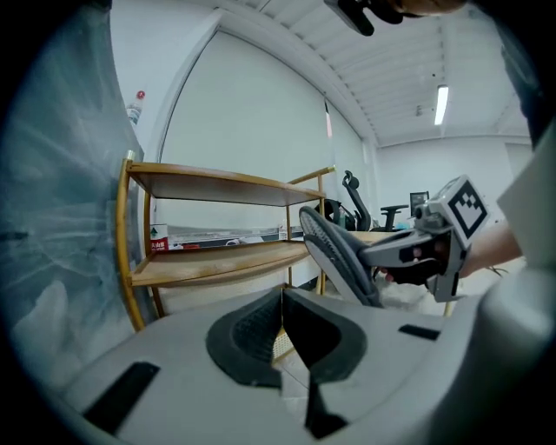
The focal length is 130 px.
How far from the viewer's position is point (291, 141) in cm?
110.1

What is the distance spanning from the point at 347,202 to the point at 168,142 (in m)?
2.18

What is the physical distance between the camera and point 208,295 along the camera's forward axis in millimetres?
492

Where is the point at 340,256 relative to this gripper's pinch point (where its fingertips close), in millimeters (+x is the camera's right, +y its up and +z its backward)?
(73, 6, -53)

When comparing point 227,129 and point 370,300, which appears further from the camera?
point 227,129

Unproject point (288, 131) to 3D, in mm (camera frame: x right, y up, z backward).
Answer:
(85, 849, -1079)

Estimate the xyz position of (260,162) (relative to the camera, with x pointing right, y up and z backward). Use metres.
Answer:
(-0.141, 0.432, -0.883)

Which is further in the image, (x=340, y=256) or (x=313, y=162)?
(x=313, y=162)

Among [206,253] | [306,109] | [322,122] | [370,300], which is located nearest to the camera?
[370,300]

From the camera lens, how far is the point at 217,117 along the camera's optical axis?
0.66m

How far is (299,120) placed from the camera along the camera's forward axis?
1188 millimetres

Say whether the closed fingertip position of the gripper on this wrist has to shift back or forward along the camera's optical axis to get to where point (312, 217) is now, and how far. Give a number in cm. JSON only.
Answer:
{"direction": "forward", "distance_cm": 8.2}

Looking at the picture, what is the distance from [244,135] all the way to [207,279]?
36.18 inches

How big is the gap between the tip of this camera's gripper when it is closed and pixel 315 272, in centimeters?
98.9

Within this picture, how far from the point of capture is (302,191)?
0.46 m

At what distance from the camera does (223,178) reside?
0.28 metres

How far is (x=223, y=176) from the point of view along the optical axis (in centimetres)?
28.0

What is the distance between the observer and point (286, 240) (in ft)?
2.52

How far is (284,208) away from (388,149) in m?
4.34

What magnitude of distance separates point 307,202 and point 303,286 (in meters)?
0.77

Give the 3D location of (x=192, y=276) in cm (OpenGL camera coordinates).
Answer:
(-17.6, -11.1, -22.4)

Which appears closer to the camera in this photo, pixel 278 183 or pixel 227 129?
pixel 278 183

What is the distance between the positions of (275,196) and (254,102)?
0.94 m

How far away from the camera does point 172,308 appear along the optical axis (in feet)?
1.27

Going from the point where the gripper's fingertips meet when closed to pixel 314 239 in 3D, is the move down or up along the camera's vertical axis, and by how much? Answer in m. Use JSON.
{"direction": "up", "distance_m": 0.027}

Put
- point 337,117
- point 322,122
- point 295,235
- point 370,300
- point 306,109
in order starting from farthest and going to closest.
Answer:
1. point 337,117
2. point 322,122
3. point 306,109
4. point 295,235
5. point 370,300

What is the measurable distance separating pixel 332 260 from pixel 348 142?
2.78 meters
